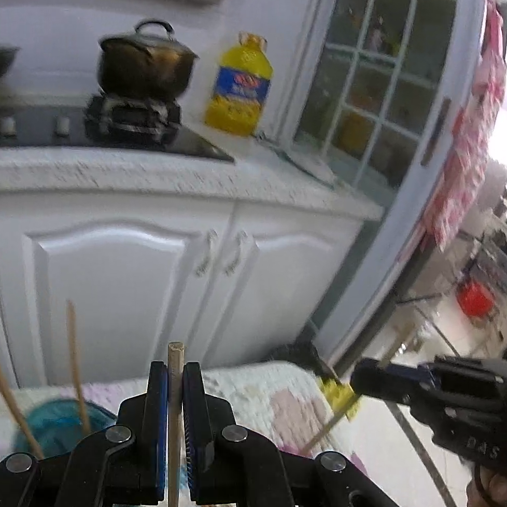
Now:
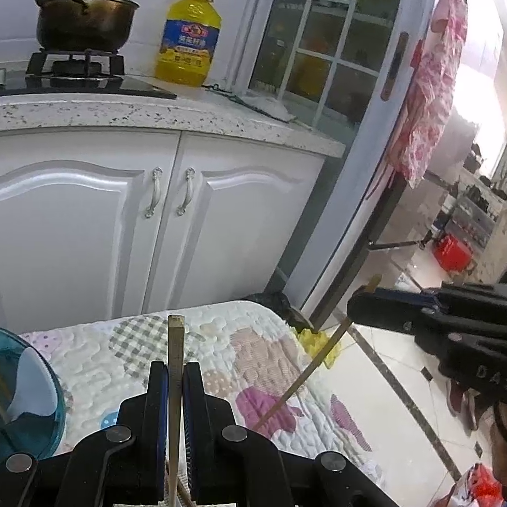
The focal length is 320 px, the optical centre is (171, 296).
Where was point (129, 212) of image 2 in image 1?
[182, 270]
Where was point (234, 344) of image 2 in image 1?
[272, 405]
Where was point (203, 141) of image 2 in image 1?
[256, 207]
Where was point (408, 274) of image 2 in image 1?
[431, 322]
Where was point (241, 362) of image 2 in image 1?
[278, 422]
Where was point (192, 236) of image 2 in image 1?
[236, 292]
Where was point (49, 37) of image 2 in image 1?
[110, 81]
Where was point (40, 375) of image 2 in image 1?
hidden
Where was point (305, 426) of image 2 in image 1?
hidden
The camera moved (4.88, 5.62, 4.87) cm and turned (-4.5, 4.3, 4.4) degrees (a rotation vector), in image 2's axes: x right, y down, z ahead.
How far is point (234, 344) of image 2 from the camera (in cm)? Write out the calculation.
Match in image 1: (272, 405)
Lens distortion: too large to triangulate
Depth ≈ 45.2 cm
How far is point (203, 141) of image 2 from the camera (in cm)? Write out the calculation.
Match in image 1: (256, 207)
Lens distortion: too large to triangulate
Depth ≈ 55.0 cm
